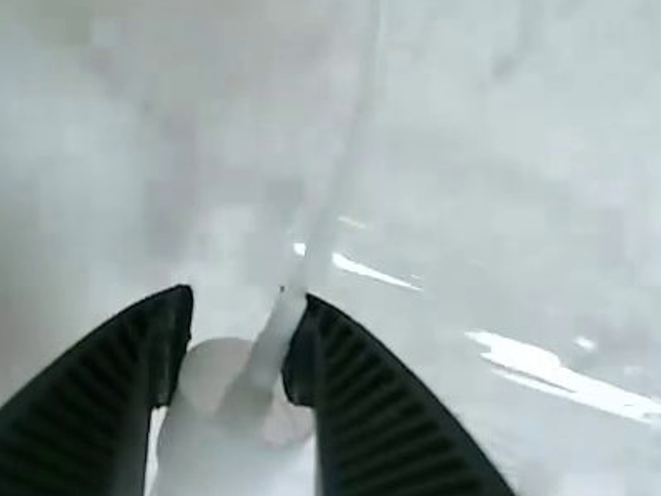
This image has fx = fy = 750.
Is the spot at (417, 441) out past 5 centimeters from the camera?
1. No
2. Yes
2. Yes
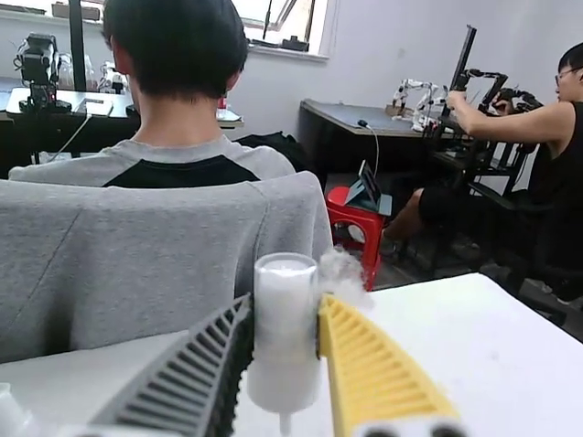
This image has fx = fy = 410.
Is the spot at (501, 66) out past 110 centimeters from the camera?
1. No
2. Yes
2. Yes
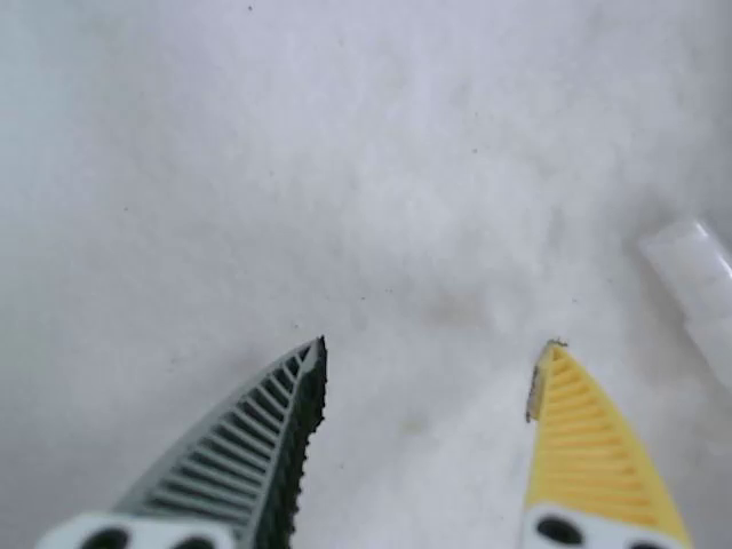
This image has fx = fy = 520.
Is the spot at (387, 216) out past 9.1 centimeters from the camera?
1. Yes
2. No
1. Yes
